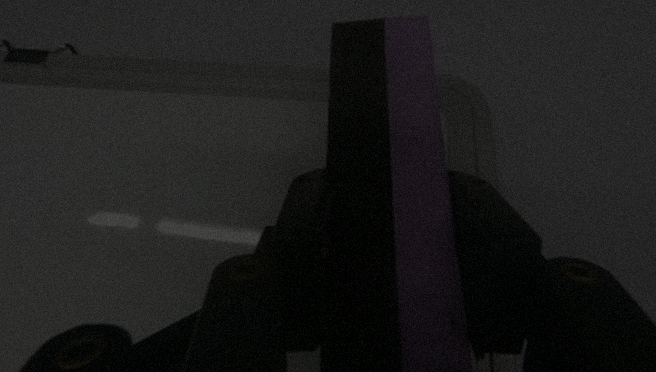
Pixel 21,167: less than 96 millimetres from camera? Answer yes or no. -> No
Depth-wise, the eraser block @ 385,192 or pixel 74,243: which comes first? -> That's the eraser block @ 385,192.
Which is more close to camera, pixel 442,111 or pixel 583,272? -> It looks like pixel 583,272 is nearer.
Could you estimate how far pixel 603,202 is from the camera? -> I'd say 153 millimetres.
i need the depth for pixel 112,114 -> Pixel 112,114 sits about 172 millimetres away.
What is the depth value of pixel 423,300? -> Pixel 423,300 sits about 72 millimetres away.
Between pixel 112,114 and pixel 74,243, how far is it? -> approx 56 millimetres
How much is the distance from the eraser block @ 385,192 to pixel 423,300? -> Approximately 22 millimetres.
